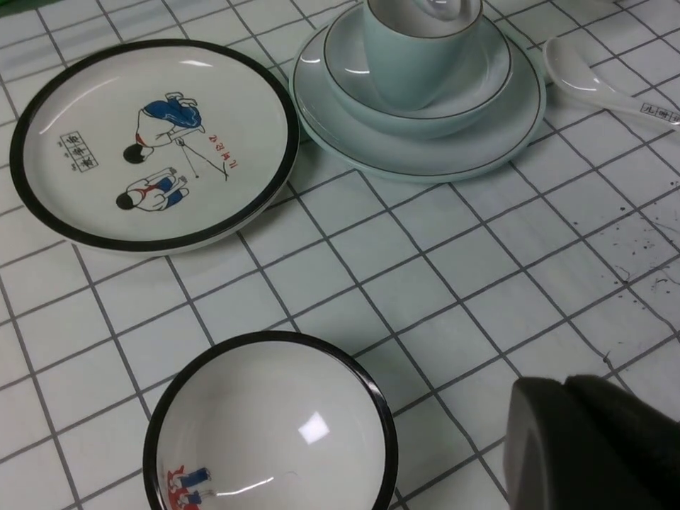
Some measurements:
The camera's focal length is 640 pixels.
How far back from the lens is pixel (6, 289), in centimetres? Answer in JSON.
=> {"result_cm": 38.3}
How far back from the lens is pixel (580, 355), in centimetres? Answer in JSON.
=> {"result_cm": 37.9}
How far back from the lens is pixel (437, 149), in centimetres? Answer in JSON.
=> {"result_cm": 45.1}
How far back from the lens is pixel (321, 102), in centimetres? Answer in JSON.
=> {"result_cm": 46.1}
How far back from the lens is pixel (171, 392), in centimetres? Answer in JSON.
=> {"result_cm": 30.0}
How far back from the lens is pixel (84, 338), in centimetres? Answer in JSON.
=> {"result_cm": 36.9}
